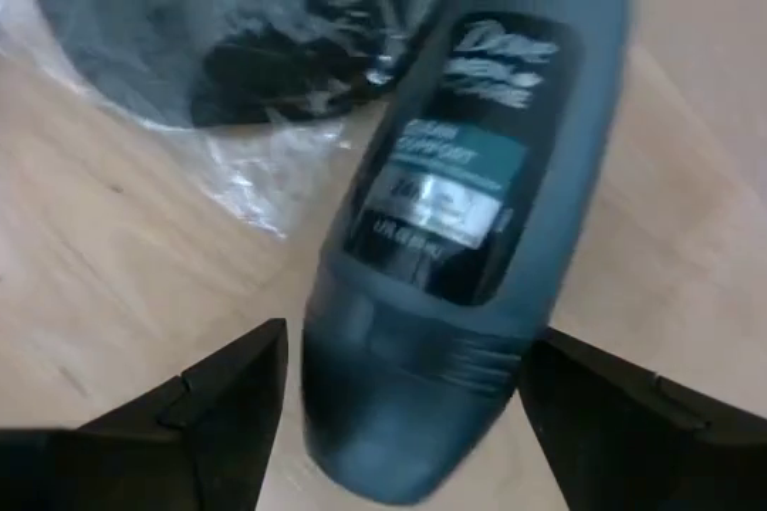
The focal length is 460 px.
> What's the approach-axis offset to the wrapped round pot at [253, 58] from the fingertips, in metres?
The wrapped round pot at [253, 58] lies ahead of the gripper tips, along the gripper axis, by 0.021 metres.
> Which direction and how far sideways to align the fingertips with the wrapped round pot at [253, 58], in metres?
Compared with the fingertips, the wrapped round pot at [253, 58] sits off to the side by 0.034 metres left.
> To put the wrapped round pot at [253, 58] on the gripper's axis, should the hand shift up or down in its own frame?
In the tool frame, the vertical direction toward the wrapped round pot at [253, 58] is up.
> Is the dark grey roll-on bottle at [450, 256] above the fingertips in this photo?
Yes.
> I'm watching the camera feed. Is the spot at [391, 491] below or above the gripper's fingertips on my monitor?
In the camera image, the spot at [391, 491] is below the gripper's fingertips.
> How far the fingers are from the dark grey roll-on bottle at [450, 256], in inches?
The separation between the fingertips and the dark grey roll-on bottle at [450, 256] measures 1.6 inches.
